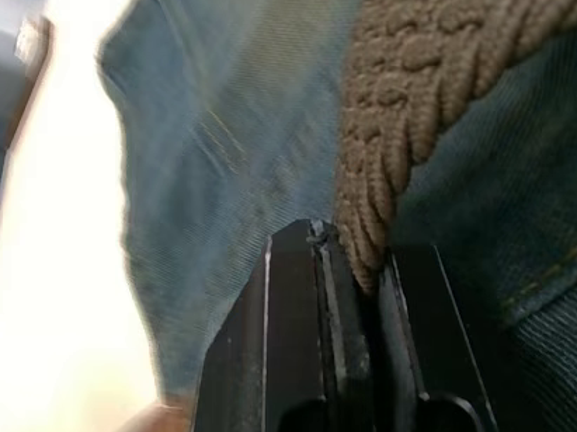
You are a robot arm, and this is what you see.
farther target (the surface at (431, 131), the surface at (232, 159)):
the surface at (232, 159)
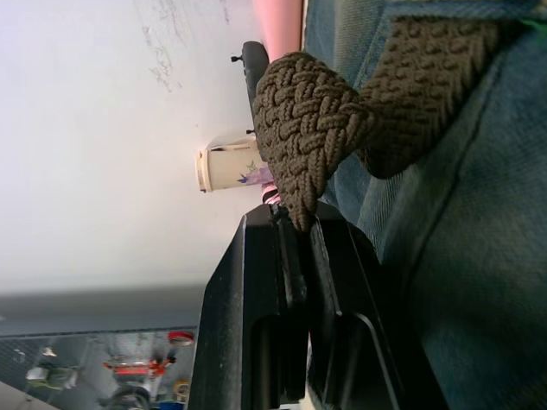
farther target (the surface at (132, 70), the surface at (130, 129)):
the surface at (130, 129)
